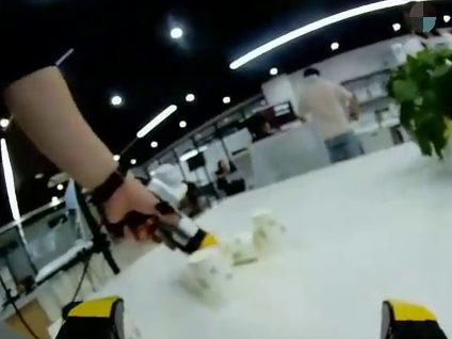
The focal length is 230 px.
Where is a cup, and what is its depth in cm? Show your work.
Pixel: (268, 230)
Opposite edges: (269, 211), (269, 249)
Apparent size = 249 - 211 = 38 px
True size ~ 7.4 cm
Distance from the camera = focal length * true size / apparent size = 230 * 7.4 / 38 = 44.8 cm
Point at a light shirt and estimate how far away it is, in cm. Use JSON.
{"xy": [322, 100], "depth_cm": 220.9}
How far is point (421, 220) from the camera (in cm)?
29.5
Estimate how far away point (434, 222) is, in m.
0.27
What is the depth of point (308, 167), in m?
1.17
